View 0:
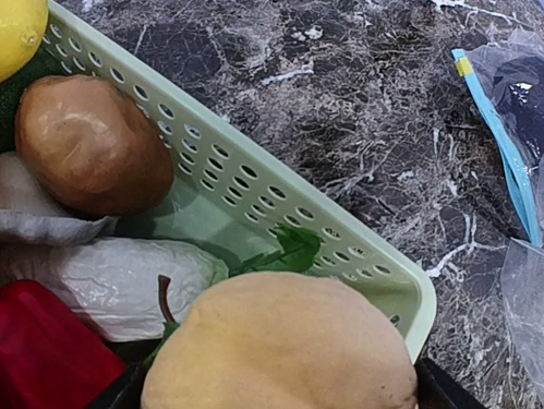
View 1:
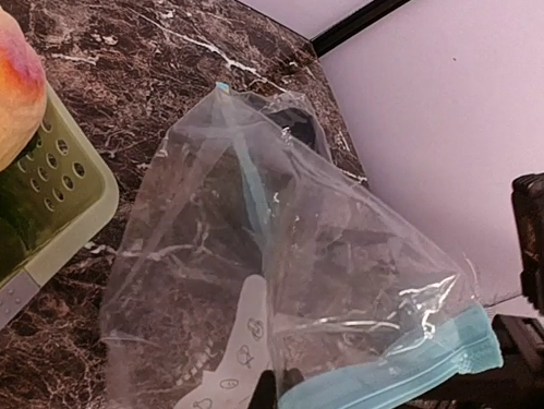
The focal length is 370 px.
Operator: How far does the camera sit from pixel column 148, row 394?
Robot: The estimated depth of pixel column 148, row 394 from the camera is 21.6 centimetres.
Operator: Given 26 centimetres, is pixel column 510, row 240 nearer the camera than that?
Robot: No
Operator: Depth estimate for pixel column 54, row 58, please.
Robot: The image puts pixel column 54, row 58 at a depth of 25.0 centimetres.
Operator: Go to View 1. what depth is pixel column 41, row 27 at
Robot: By my estimate, pixel column 41, row 27 is 24.7 centimetres from the camera.
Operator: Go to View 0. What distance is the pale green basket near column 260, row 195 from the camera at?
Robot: The pale green basket near column 260, row 195 has a depth from the camera of 17.2 centimetres.
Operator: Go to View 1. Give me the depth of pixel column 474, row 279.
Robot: Pixel column 474, row 279 is at a depth of 57.9 centimetres.
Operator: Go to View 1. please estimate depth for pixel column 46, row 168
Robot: Along the camera's viewing axis, pixel column 46, row 168 is 17.7 centimetres out.
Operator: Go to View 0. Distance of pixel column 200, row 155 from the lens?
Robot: Relative to the camera, pixel column 200, row 155 sits at a depth of 17.1 centimetres.
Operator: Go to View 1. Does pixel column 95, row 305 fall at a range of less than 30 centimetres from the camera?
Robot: Yes
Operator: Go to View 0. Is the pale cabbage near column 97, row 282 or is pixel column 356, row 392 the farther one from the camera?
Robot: As for the pale cabbage near column 97, row 282 and pixel column 356, row 392, the farther away is the pale cabbage near column 97, row 282.
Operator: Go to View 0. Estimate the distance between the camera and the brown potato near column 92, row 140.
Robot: Seen from the camera, the brown potato near column 92, row 140 lies at a depth of 12.9 centimetres.
